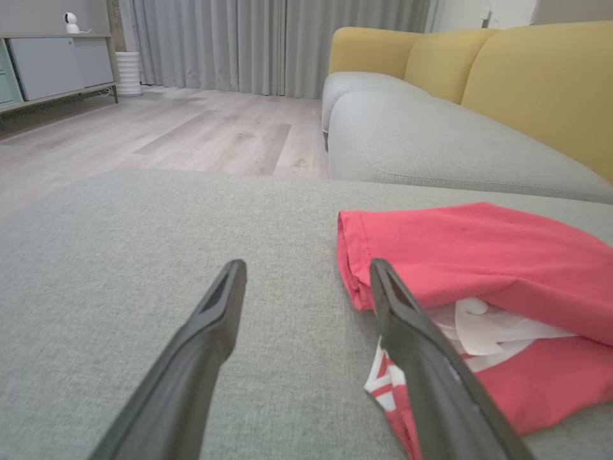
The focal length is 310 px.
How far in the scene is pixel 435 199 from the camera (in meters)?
0.379

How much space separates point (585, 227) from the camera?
1.085 ft

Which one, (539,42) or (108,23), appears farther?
(108,23)

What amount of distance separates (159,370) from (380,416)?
0.131m

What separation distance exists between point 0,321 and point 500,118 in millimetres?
1428

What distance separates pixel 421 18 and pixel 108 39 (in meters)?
2.800

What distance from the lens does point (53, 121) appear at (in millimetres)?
1963

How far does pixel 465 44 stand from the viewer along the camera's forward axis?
1.527 metres

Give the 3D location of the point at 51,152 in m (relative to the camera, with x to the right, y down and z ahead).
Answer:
(-1.245, -0.381, 1.496)

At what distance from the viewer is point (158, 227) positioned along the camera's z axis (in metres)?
0.290

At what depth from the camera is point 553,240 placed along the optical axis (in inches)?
8.67

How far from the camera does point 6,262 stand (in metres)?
0.243

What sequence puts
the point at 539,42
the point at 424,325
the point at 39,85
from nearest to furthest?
1. the point at 424,325
2. the point at 539,42
3. the point at 39,85

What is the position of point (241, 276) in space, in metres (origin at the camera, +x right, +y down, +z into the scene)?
(-0.021, 0.015, 0.099)

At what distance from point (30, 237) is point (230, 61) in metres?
3.584

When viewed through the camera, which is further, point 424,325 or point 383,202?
point 383,202

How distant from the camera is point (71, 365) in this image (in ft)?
0.550

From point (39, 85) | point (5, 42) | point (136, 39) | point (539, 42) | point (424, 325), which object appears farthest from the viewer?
point (136, 39)

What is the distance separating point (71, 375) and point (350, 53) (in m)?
2.830

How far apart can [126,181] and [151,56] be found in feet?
12.192

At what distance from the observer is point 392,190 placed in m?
0.404

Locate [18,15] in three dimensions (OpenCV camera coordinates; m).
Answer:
(-1.848, -1.384, 1.928)

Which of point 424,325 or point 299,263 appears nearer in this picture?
point 424,325
